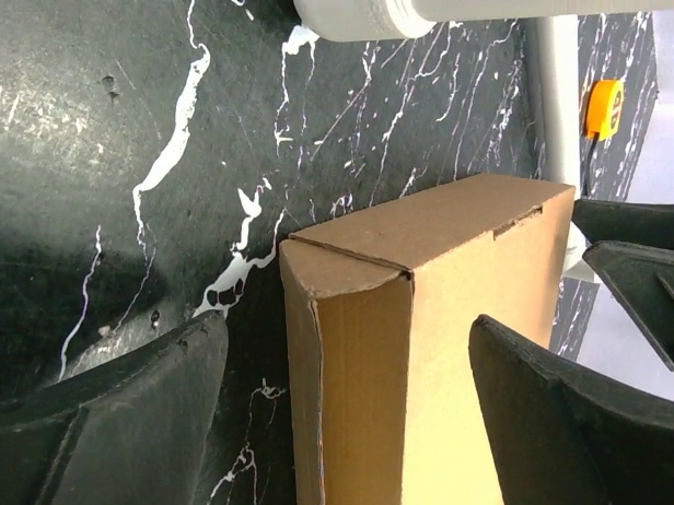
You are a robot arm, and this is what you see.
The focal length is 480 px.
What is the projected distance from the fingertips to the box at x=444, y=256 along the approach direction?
Approx. 1.2 in
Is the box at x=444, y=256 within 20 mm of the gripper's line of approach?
No
